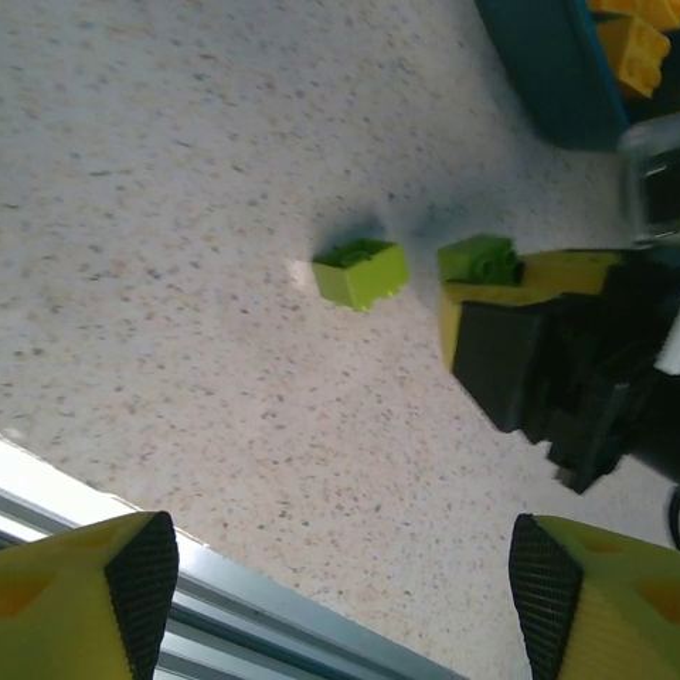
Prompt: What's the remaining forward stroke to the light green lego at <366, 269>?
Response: 16.2cm

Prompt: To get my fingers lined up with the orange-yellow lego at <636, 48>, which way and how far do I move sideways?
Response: Right: 15.2cm

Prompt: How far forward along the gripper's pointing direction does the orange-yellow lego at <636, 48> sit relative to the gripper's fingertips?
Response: 26.0cm

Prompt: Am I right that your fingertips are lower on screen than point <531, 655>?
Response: No

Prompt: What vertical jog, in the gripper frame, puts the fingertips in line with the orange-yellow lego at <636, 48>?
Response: Up: 7.9cm

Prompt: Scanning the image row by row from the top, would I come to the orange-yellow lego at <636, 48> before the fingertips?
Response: Yes

